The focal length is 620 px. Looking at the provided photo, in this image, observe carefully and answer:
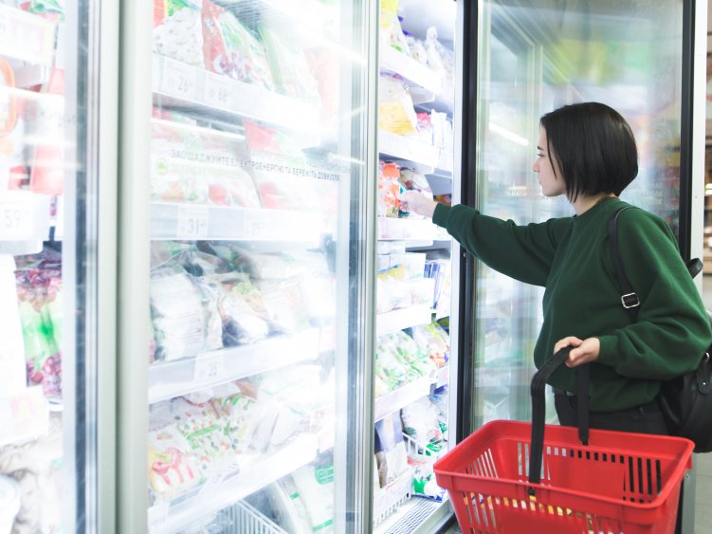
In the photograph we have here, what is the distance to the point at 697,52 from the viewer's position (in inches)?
84.2

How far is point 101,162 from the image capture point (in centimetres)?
106

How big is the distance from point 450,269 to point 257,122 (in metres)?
1.27

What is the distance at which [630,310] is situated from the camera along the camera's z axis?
150 centimetres

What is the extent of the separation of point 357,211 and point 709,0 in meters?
5.95

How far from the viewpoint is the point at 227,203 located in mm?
1543

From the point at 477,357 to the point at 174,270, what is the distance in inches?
53.0

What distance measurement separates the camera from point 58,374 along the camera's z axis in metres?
1.17

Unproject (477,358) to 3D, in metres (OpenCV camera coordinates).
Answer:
(0.48, 0.36, 2.44)

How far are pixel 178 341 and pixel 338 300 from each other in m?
0.54

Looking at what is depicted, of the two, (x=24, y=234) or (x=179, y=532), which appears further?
(x=179, y=532)

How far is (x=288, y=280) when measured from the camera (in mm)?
1803

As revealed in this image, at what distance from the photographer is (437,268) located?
8.98ft

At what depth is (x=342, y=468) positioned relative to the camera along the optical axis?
1.80m

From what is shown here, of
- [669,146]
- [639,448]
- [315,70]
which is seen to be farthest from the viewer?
[669,146]

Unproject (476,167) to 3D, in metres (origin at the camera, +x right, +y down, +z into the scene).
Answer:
(0.45, -0.37, 2.34)

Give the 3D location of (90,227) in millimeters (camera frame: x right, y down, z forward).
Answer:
(-456, -68, 1057)

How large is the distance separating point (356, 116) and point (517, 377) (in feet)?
5.20

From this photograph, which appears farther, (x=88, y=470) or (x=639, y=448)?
(x=639, y=448)

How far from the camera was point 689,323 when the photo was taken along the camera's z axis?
1412 millimetres

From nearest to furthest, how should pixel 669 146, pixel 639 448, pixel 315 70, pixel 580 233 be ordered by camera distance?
1. pixel 639 448
2. pixel 580 233
3. pixel 315 70
4. pixel 669 146

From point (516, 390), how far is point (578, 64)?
1.47m

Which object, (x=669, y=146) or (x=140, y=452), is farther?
(x=669, y=146)
